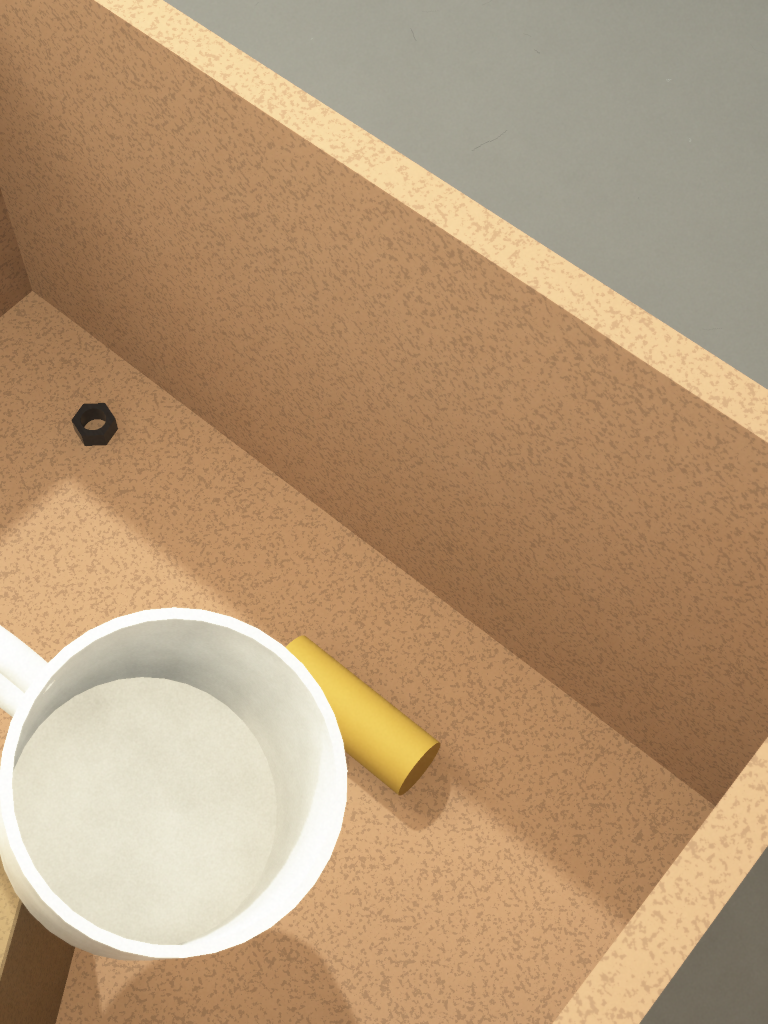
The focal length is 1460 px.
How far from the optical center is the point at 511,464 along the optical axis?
471 millimetres

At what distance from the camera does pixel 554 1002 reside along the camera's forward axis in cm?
51.4

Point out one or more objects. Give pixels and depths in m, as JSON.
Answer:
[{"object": "nut", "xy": [90, 415], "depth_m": 0.624}]

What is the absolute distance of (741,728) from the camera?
0.491 meters

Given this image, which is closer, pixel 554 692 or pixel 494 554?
pixel 494 554

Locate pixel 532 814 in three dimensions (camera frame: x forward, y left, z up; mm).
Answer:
(547, -55, -113)

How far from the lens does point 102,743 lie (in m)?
0.457

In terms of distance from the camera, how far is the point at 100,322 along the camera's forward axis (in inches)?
24.82

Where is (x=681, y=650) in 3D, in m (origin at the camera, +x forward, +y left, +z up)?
(0.481, -0.098, -0.046)

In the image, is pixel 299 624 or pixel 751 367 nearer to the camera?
pixel 299 624

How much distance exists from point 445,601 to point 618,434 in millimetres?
186

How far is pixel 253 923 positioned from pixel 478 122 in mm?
463

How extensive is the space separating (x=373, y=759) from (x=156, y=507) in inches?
5.82

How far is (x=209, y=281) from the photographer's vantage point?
528mm

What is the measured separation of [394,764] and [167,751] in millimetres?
102

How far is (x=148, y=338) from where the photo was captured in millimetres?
606

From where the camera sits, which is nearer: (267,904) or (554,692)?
(267,904)

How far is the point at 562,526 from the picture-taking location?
0.477m
